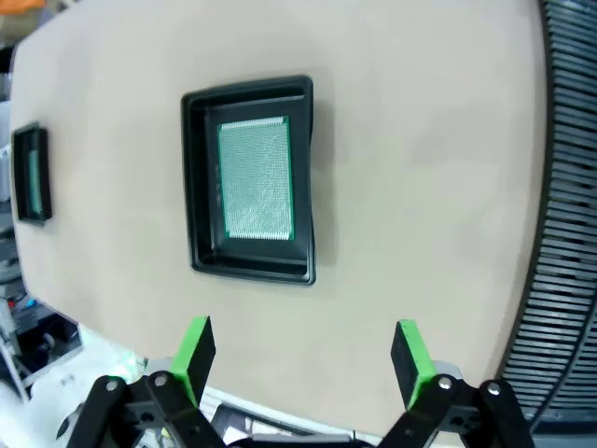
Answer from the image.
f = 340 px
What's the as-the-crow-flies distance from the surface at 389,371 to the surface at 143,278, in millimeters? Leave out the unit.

338

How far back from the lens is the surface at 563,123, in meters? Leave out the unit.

0.199

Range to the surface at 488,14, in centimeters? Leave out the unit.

21.5

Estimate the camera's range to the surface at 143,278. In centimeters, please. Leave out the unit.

42.6

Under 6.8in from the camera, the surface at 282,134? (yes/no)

no

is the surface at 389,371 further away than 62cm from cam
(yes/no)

no

